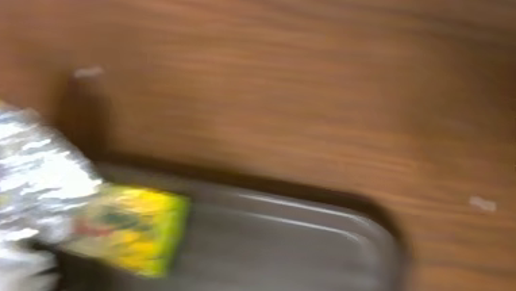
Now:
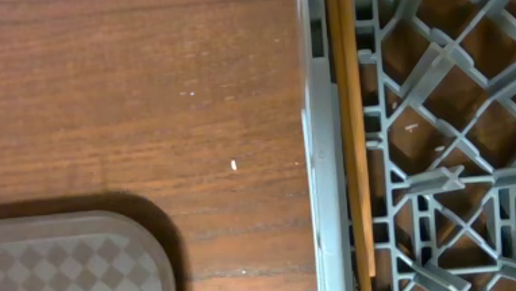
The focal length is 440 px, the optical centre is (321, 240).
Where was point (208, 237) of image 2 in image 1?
[436, 263]
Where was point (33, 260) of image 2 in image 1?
[267, 235]
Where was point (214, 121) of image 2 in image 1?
[475, 156]
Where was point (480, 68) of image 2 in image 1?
out of view
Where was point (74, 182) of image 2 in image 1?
[324, 174]
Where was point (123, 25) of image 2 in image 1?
[416, 45]
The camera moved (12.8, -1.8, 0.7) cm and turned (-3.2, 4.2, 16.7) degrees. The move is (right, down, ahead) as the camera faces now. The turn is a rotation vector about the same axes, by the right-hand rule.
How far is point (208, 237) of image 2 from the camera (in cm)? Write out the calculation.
Match in image 1: (436, 263)
Lens distortion: small
Corrected for the turn = (436, 263) rotated by (3.2, -4.2, -16.7) degrees = (401, 210)
Parallax in x = 401 − 208 = 193 px
Pixels from centre = 401 − 321 = 80 px
Depth = (focal length × move right − pixels from centre × move ahead) ÷ parallax = (440 × 12.8 − 80 × 0.7) ÷ 193 = (5632 − 56) ÷ 193 = 5576 ÷ 193 = 28.9 cm
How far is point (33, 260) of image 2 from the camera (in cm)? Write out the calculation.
Match in image 1: (267, 235)
Lens distortion: small
Corrected for the turn = (267, 235) rotated by (3.2, -4.2, -16.7) degrees = (232, 231)
Parallax in x = 232 − 33 = 199 px
Pixels from centre = 232 − 321 = -89 px
Depth = (focal length × move right − pixels from centre × move ahead) ÷ parallax = (440 × 12.8 − (-89) × 0.7) ÷ 199 = (5632 − (-62.3)) ÷ 199 = 5694.3 ÷ 199 = 28.6 cm
